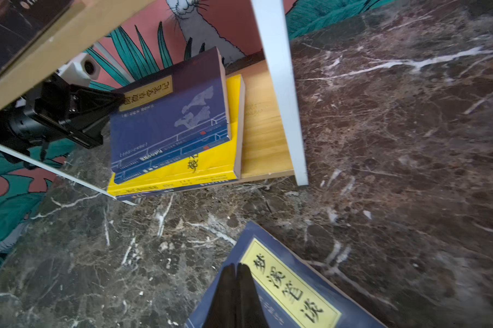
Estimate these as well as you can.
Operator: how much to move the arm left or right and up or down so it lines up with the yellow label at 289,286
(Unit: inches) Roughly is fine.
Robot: 2 inches right; 3 inches down
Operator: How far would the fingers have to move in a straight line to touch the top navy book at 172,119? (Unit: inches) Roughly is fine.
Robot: Approximately 8 inches
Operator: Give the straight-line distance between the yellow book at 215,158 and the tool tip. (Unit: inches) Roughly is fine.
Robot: Approximately 5 inches
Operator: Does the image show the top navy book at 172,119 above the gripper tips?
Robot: Yes
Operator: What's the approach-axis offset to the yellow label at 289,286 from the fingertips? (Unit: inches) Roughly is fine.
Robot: Approximately 2 inches
